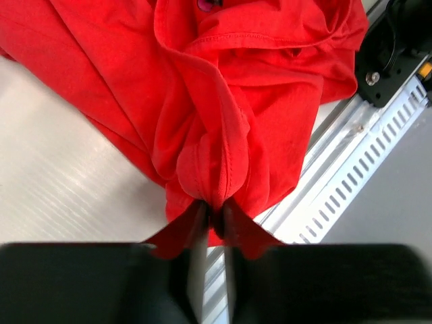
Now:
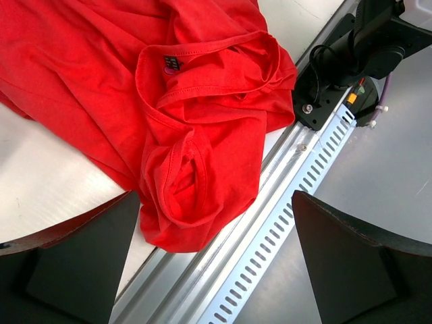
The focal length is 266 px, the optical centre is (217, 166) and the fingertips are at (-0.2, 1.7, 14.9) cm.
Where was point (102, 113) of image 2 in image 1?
[107, 58]
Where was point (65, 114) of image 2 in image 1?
[57, 55]
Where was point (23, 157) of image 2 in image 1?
[2, 112]
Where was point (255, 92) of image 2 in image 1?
[312, 49]
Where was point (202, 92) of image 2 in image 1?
[248, 41]
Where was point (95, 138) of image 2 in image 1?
[97, 91]
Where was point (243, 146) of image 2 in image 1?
[289, 119]
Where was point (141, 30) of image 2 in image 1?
out of view
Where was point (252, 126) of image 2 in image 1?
[304, 94]
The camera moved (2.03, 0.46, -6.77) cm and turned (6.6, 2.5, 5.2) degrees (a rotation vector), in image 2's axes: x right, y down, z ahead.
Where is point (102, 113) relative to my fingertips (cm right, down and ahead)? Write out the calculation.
Match in image 1: (107, 58)
Lens distortion: small
Corrected for the turn = (107, 58) rotated by (-6.6, -2.5, -5.2) degrees = (90, 101)
Parallax in x = 90 - 102 = -12 px
Pixels from centre = 90 - 217 = -127 px
Depth = (focal length × move right - pixels from centre × move ahead) / parallax = (266 × 2.03 - (-127) × (-6.77)) / (-12) = (539.98 - 859.79) / (-12) = -319.81 / (-12) = 26.7 cm
Right of the camera ≈ -11.7 cm
Down from the camera ≈ -5.4 cm
Offset = (right, down, depth) - fingertips = (-11.7, -5.4, 26.7) - (-0.2, 1.7, 14.9) = (-11.5, -7.1, 11.8) cm
Is that point where the fingertips would close? no
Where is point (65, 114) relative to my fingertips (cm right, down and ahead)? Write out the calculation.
Match in image 1: (57, 55)
Lens distortion: small
Corrected for the turn = (57, 55) rotated by (-6.6, -2.5, -5.2) degrees = (39, 102)
Parallax in x = 39 - 65 = -26 px
Pixels from centre = 39 - 217 = -178 px
Depth = (focal length × move right - pixels from centre × move ahead) / parallax = (266 × 2.03 - (-178) × (-6.77)) / (-26) = (539.98 - 1205.06) / (-26) = -665.08 / (-26) = 25.6 cm
Right of the camera ≈ -14.8 cm
Down from the camera ≈ -5.1 cm
Offset = (right, down, depth) - fingertips = (-14.8, -5.1, 25.6) - (-0.2, 1.7, 14.9) = (-14.6, -6.8, 10.7) cm
Is that point where the fingertips would close? no
